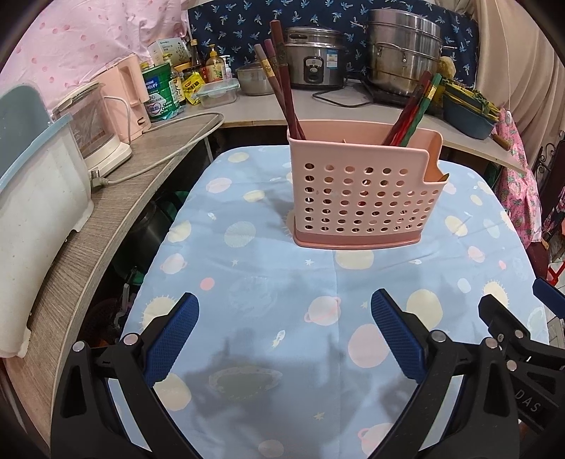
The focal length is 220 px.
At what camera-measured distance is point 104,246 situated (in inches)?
8.74

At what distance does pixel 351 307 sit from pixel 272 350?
0.321ft

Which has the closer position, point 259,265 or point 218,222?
point 259,265

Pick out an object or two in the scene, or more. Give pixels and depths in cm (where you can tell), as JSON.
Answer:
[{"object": "white bin", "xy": [39, 198]}, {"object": "wooden counter", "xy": [106, 212], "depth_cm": 26.9}, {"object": "rice cooker", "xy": [314, 58], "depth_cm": 57.6}, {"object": "cord", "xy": [128, 176]}, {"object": "pink perforated utensil holder", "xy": [366, 198], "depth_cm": 21.3}, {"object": "blue planet-print tablecloth", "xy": [268, 282], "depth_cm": 25.0}]

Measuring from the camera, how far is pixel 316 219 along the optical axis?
0.247 metres

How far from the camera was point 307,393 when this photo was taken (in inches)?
6.47

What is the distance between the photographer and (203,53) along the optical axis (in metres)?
0.798

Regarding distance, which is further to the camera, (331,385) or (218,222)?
(218,222)

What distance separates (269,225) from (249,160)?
7.61 inches

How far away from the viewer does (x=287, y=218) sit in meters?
0.317

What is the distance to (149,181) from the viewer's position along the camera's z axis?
12.18 inches

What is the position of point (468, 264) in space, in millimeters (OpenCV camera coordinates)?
(270, 53, 229)

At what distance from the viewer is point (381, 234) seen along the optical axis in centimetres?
25.4

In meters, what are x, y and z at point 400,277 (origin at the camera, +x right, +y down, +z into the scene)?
(0.144, 0.060, 0.236)

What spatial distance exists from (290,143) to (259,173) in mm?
225

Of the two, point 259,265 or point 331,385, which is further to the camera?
point 259,265

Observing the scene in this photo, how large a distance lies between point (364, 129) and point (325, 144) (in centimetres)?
8.2

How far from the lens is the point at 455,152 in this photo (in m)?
0.536
